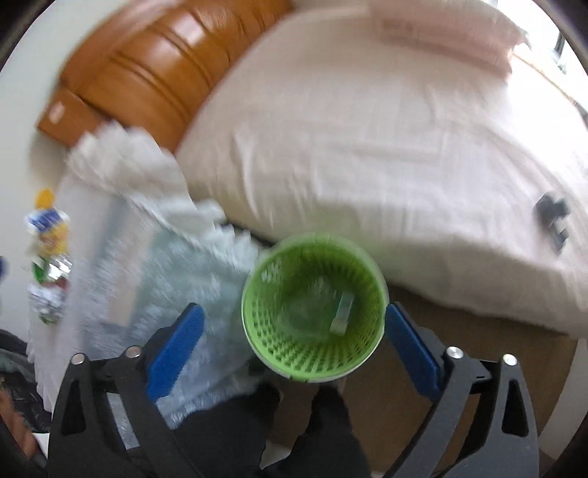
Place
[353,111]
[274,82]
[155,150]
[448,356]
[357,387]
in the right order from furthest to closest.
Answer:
[357,387], [274,82], [353,111], [155,150], [448,356]

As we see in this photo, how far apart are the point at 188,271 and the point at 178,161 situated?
1.629 feet

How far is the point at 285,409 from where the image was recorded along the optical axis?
2.635ft

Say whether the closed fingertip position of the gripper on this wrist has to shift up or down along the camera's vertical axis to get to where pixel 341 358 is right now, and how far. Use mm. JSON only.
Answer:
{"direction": "down", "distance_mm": 199}

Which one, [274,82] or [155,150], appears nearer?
[155,150]

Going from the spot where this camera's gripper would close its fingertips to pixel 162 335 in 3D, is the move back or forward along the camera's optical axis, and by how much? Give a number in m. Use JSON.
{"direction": "back", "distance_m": 0.048}

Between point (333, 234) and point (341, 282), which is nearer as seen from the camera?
point (333, 234)

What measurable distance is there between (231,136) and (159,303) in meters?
0.512

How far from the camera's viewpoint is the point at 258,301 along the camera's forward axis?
45.6 cm

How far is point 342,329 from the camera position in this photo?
54.7cm

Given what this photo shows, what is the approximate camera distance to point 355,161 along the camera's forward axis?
475 mm

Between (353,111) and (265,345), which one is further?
(353,111)

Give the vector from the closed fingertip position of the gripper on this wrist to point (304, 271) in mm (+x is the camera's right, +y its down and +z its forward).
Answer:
(26, 38, 451)

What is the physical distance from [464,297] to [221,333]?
0.574m

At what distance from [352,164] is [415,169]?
0.145 m

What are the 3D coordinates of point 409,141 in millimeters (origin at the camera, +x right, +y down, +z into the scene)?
(281, -243, 457)

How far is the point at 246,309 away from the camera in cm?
41.1

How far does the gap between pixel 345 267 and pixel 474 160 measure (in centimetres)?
43.3

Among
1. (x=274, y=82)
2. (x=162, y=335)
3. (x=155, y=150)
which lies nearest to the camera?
(x=162, y=335)

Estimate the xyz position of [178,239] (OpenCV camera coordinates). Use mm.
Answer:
(-164, -4, 295)

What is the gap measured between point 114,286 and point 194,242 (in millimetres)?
143

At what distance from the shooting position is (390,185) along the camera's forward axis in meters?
0.436

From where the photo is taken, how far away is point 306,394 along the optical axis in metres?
0.802

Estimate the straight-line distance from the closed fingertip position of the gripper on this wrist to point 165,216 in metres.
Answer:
0.233

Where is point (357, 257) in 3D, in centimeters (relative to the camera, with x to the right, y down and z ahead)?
(11.3, 2.7, 39.4)

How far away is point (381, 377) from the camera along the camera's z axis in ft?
2.456

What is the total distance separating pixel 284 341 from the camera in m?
0.494
